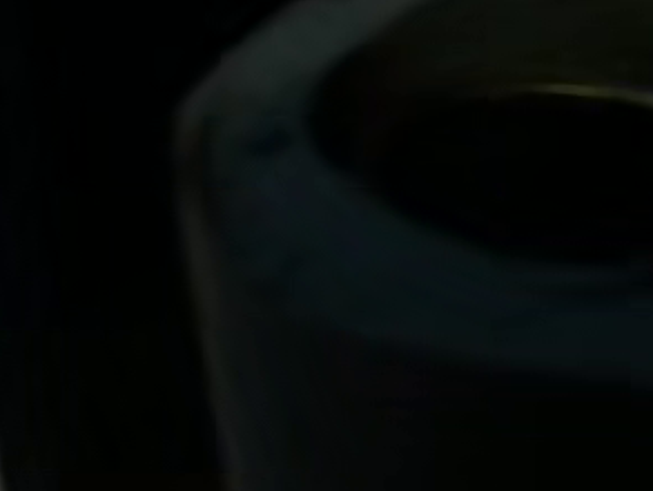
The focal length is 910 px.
From the camera's point of view, is the spot at pixel <270, 434> or the spot at pixel <384, 27> farther away?

The spot at pixel <384, 27>

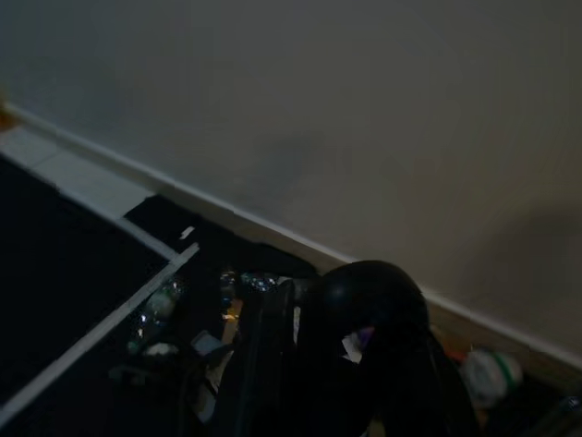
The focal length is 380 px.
From the camera's point of view, is the spot at pixel <28, 171> or the spot at pixel <113, 223> farther away?

The spot at pixel <28, 171>

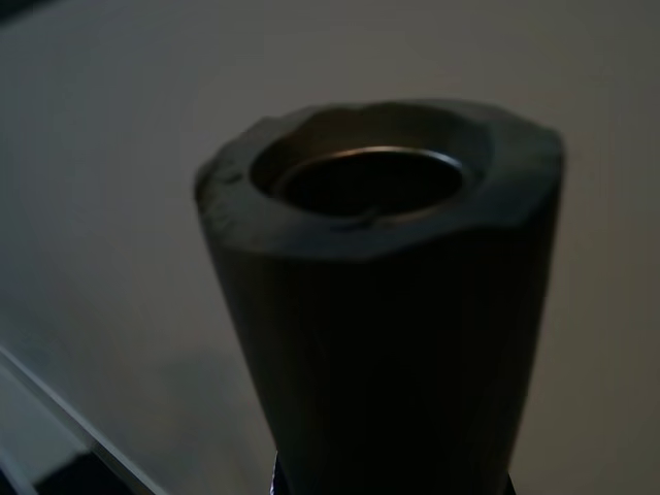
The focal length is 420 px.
From the camera's point of view, is the spot at pixel <240, 416> or the spot at pixel <411, 331> farther away?

The spot at pixel <240, 416>

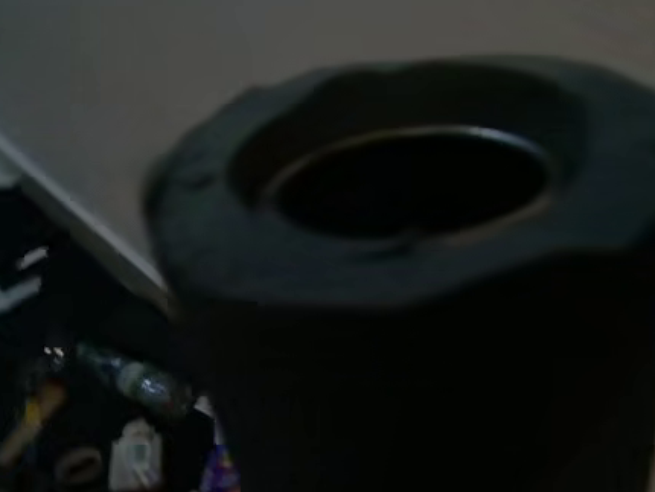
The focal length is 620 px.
From the camera's point of view, is the spot at pixel <46, 197> or the spot at pixel <422, 291> farther away?

The spot at pixel <46, 197>

